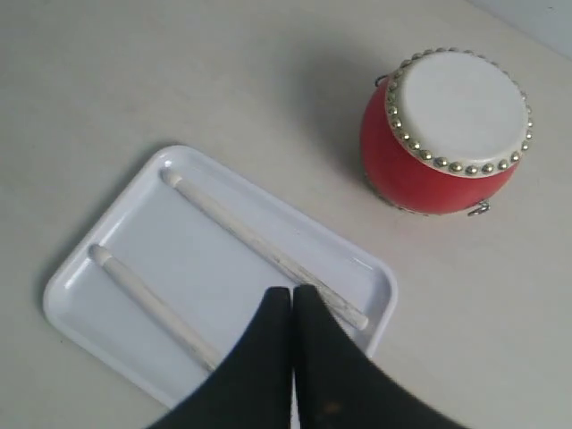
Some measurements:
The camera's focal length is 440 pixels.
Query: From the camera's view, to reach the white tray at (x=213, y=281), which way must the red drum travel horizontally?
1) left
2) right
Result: 1
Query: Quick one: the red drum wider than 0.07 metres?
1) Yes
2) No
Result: 1
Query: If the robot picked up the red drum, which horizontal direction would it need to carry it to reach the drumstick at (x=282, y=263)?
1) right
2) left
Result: 2
